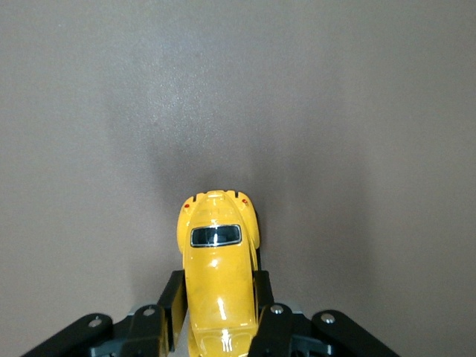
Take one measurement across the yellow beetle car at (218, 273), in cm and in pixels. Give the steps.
Real span ≈ 3.5 cm
Edges: (185, 273), (252, 273)
Span in pixels = 252 − 185 = 67 px
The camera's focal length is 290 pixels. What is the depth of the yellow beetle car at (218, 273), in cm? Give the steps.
Depth = focal length × real span / span in pixels = 290 × 3.5 / 67 = 15.1 cm
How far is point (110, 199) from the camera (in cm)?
17.9
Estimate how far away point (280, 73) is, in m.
0.177
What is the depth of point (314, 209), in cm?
18.5
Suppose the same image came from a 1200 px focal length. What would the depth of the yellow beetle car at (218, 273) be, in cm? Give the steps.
Depth = focal length × real span / span in pixels = 1200 × 3.5 / 67 = 62.7 cm
